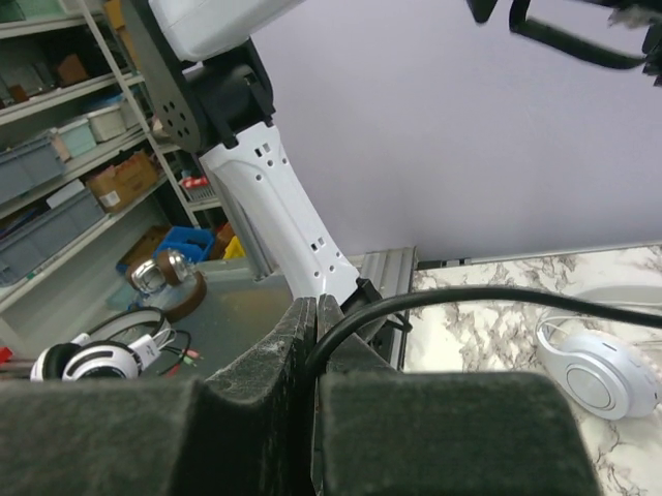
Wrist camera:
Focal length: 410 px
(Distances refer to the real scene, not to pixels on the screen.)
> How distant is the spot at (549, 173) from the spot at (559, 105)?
0.3 feet
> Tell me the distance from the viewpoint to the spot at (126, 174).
7.4 feet
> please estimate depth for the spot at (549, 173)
2.0 feet
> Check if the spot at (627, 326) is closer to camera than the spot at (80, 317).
yep
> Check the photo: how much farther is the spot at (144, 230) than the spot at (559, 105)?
7.2 feet
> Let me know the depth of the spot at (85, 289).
7.6 feet
